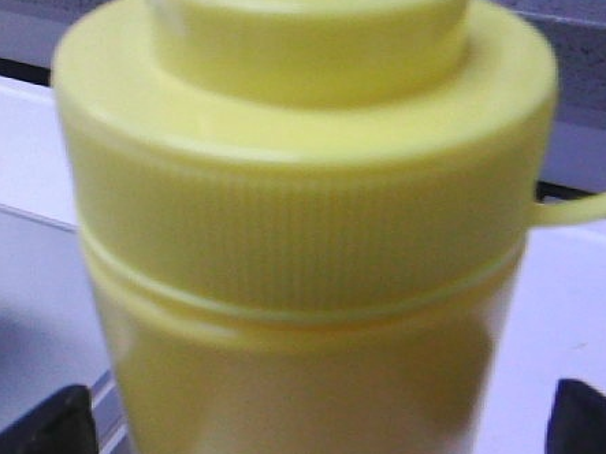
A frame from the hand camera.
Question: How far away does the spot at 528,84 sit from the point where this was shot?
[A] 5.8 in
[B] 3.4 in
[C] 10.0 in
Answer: B

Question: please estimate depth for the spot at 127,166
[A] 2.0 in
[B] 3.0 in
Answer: B

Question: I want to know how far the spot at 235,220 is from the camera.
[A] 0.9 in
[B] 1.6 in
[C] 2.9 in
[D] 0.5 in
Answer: C

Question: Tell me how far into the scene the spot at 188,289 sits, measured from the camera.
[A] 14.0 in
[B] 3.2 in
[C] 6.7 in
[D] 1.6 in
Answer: B

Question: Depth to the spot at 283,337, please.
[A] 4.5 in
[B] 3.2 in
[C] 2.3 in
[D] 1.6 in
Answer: B

